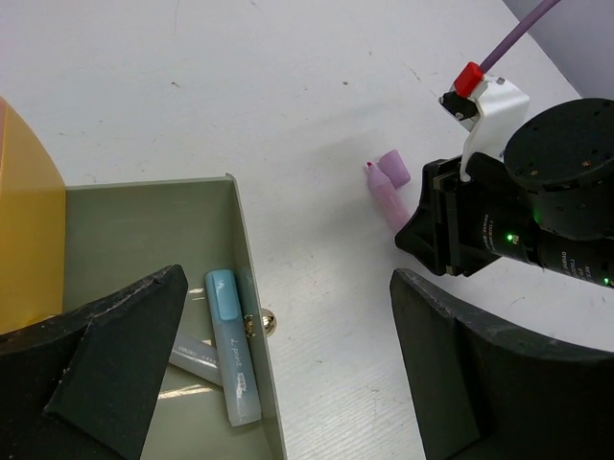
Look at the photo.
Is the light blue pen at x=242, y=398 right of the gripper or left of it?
left
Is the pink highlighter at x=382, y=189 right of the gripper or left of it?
right
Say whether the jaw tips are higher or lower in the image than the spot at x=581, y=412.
higher
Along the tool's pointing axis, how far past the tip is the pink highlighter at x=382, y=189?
about 222 millimetres
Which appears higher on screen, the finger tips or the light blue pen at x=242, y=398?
the finger tips
